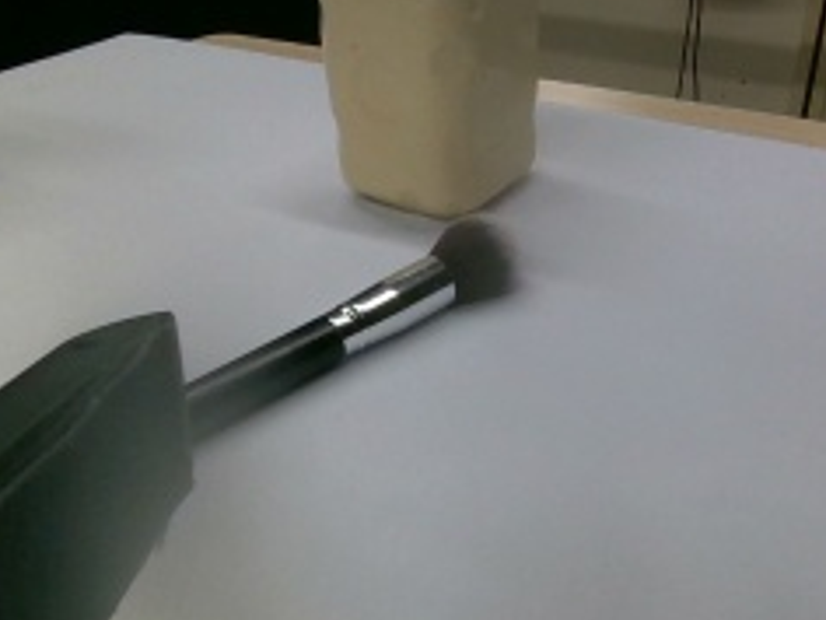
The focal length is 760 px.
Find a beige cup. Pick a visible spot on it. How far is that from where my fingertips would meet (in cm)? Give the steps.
Where the fingertips would meet: at (545, 329), depth ~ 11.2 cm
Beige cup: at (428, 5), depth ~ 30.1 cm
Ahead = object depth - fingertip depth = 30.1 - 11.2 = 18.9 cm
Right of the fingertips ~ -3.1 cm
Down from the fingertips ~ -11.7 cm
Straight-line distance = sqrt(ahead**2 + right**2 + down**2) = sqrt(18.9**2 + (-3.1)**2 + (-11.7)**2) = 22.4 cm
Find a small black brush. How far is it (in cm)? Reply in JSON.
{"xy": [463, 274], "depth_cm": 29.4}
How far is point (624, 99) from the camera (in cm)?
55.9
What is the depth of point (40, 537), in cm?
6.1
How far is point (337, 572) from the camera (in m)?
0.20
